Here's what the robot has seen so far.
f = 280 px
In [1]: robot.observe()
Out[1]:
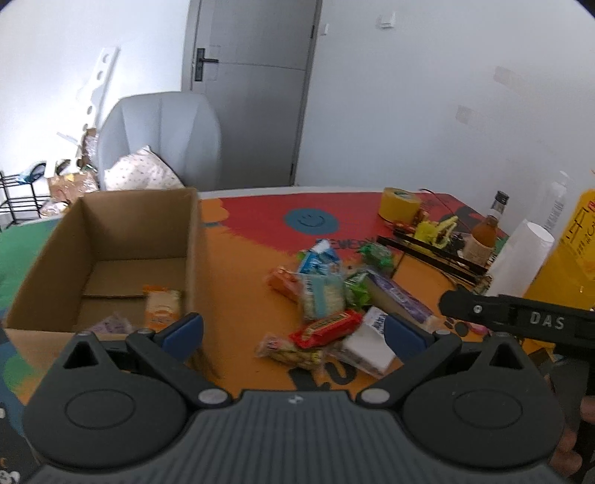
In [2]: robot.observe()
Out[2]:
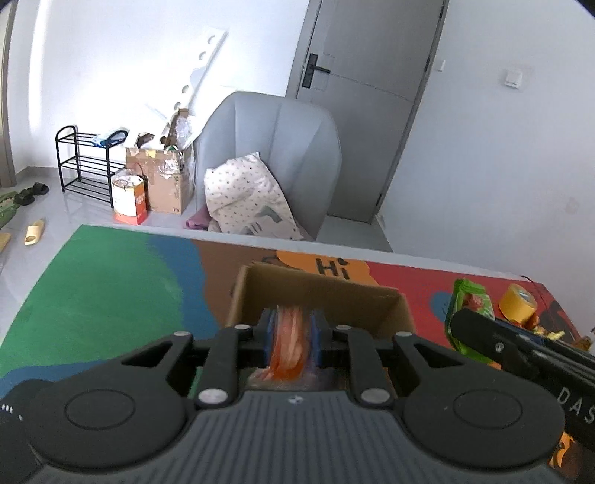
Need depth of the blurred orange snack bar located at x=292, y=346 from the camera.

The camera is 12.7 centimetres from the blurred orange snack bar located at x=292, y=346.

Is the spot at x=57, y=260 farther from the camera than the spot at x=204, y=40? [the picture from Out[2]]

nope

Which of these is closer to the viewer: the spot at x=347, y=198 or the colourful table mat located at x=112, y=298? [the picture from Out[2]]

The colourful table mat located at x=112, y=298 is closer.

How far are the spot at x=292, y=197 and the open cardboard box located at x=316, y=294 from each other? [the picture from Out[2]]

Around 73.2 centimetres.

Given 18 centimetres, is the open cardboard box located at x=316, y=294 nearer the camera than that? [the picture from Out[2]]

nope

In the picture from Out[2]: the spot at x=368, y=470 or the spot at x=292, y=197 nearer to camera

Going with the spot at x=368, y=470.

